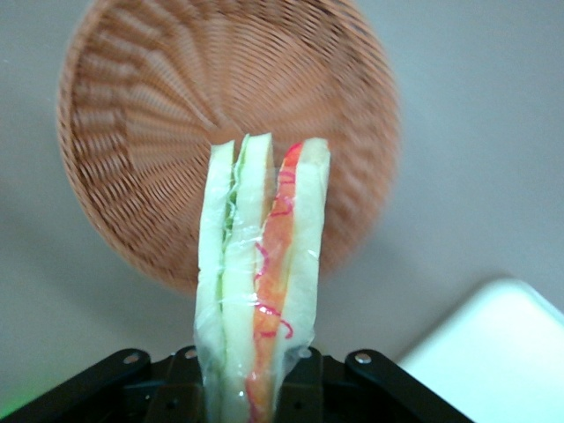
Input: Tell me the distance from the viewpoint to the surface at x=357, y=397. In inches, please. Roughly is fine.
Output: I'd estimate 4 inches.
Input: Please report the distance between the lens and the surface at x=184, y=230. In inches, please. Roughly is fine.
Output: About 14 inches from the camera.
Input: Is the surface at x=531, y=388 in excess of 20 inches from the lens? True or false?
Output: false
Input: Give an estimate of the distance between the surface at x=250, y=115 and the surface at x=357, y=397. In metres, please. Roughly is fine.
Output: About 0.27 metres.
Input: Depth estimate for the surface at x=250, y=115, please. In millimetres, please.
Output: Around 320 millimetres.
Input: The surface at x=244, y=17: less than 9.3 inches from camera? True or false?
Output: false
